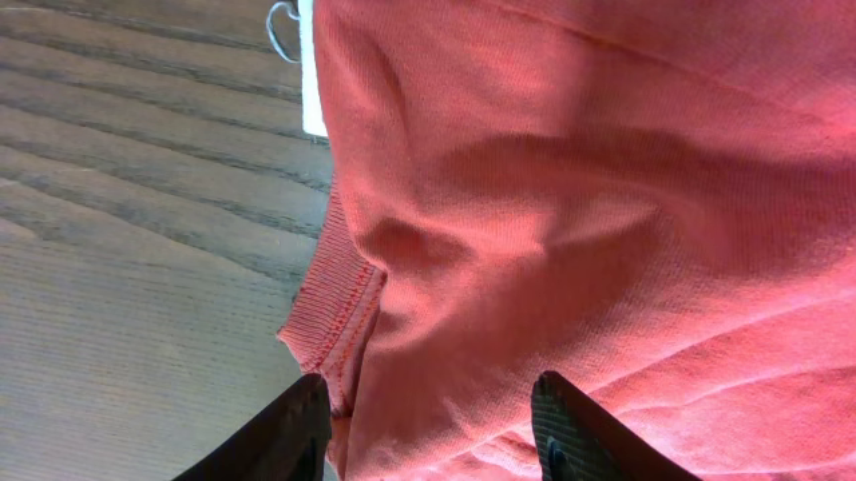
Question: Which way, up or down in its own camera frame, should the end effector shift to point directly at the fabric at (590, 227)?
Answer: up

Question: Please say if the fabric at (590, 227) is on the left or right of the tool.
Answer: right

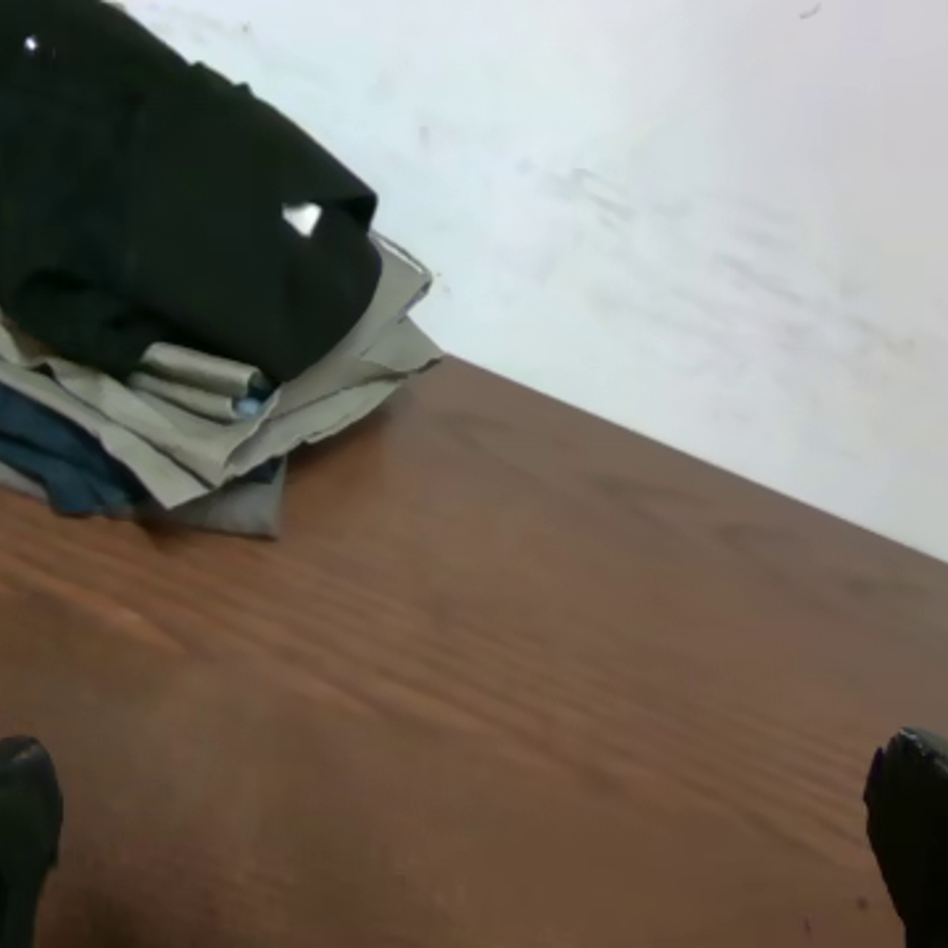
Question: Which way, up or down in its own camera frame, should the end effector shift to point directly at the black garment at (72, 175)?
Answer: up

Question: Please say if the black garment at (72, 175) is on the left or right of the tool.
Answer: left

